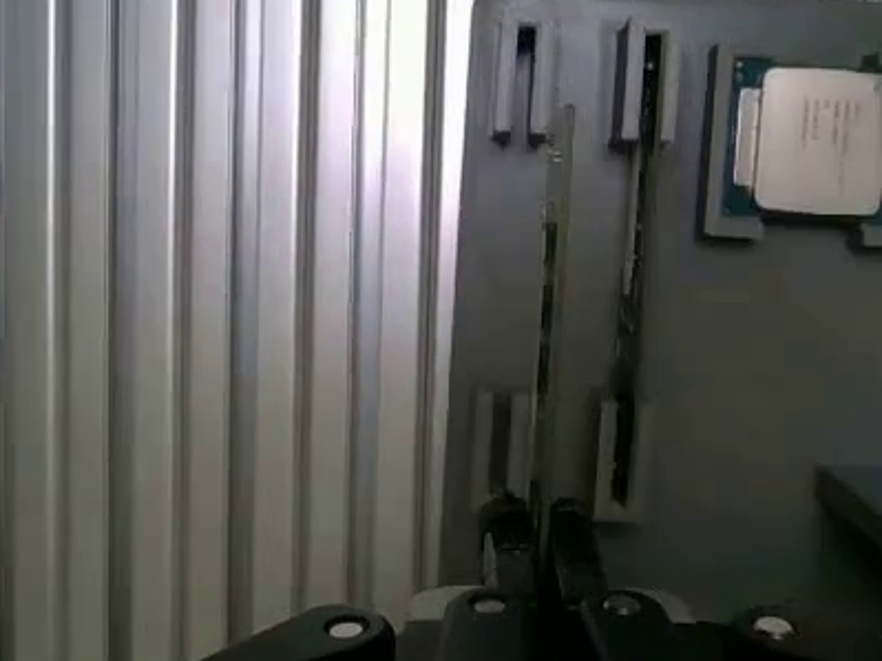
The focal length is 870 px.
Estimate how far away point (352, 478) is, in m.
0.281
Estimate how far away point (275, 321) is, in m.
0.278
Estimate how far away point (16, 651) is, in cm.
28.5
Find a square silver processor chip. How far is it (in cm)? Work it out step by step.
Pixel: (816, 124)
Opposite edges: (815, 213), (822, 69)
Size in the image = sqrt((822 - 815)^2 + (213 - 69)^2) = 144 px
Actual size: about 4.1 cm
Depth = focal length * actual size / size in the image = 870 * 4.1 / 144 = 24.8 cm
